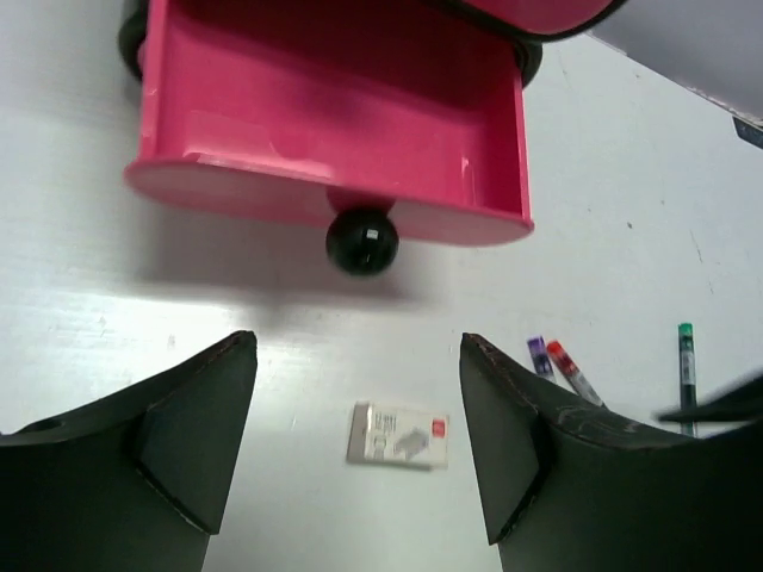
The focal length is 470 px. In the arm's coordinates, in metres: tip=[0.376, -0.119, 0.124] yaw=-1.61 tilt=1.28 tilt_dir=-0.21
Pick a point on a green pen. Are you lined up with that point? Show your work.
Green pen: pixel (686, 359)
Spot straight below the gripper: (258, 386)
Offset right in the image ≈ 0.379 m
Offset up in the image ≈ 0.048 m
Image right, in the arm's axes = (cos(yaw), sin(yaw)) = (cos(-1.61), sin(-1.61)) = (-0.039, -0.999)
Image up, in the arm's axes = (-sin(yaw), cos(yaw)) = (0.999, -0.039)
Move = offset right × image right + offset up × image up = 0.379 × (-0.039, -0.999) + 0.048 × (0.999, -0.039) = (0.033, -0.380) m
Target = tip + move = (0.376, -0.119) + (0.033, -0.380) = (0.409, -0.499) m
Length of the move = √(0.033² + (-0.380)²) = 0.381 m
Lined up (within 0.02 m)? 0.381 ≥ 0.02, so no
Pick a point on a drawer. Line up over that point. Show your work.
Drawer: pixel (335, 132)
Spot straight below the gripper: (258, 386)
Offset right in the image ≈ 0.007 m
Offset up in the image ≈ 0.109 m
Image right, in the arm's axes = (cos(yaw), sin(yaw)) = (cos(-1.61), sin(-1.61)) = (-0.039, -0.999)
Image up, in the arm's axes = (-sin(yaw), cos(yaw)) = (0.999, -0.039)
Move = offset right × image right + offset up × image up = 0.007 × (-0.039, -0.999) + 0.109 × (0.999, -0.039) = (0.109, -0.011) m
Target = tip + move = (0.376, -0.119) + (0.109, -0.011) = (0.485, -0.130) m
Length of the move = √(0.109² + (-0.011)²) = 0.110 m
Lined up already (within 0.02 m)? 0.110 ≥ 0.02, so no
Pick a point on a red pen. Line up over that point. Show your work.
Red pen: pixel (572, 373)
Spot straight below the gripper: (258, 386)
Offset right in the image ≈ 0.227 m
Offset up in the image ≈ 0.023 m
Image right, in the arm's axes = (cos(yaw), sin(yaw)) = (cos(-1.61), sin(-1.61)) = (-0.039, -0.999)
Image up, in the arm's axes = (-sin(yaw), cos(yaw)) = (0.999, -0.039)
Move = offset right × image right + offset up × image up = 0.227 × (-0.039, -0.999) + 0.023 × (0.999, -0.039) = (0.014, -0.228) m
Target = tip + move = (0.376, -0.119) + (0.014, -0.228) = (0.390, -0.347) m
Length of the move = √(0.014² + (-0.228)²) = 0.228 m
Lined up already (within 0.02 m)? 0.228 ≥ 0.02, so no
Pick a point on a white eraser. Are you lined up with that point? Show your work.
White eraser: pixel (399, 435)
Spot straight below the gripper: (258, 386)
Offset right in the image ≈ 0.075 m
Offset up in the image ≈ -0.023 m
Image right, in the arm's axes = (cos(yaw), sin(yaw)) = (cos(-1.61), sin(-1.61)) = (-0.039, -0.999)
Image up, in the arm's axes = (-sin(yaw), cos(yaw)) = (0.999, -0.039)
Move = offset right × image right + offset up × image up = 0.075 × (-0.039, -0.999) + (-0.023) × (0.999, -0.039) = (-0.026, -0.074) m
Target = tip + move = (0.376, -0.119) + (-0.026, -0.074) = (0.350, -0.193) m
Length of the move = √((-0.026)² + (-0.074)²) = 0.078 m
Lined up (within 0.02 m)? 0.078 ≥ 0.02, so no
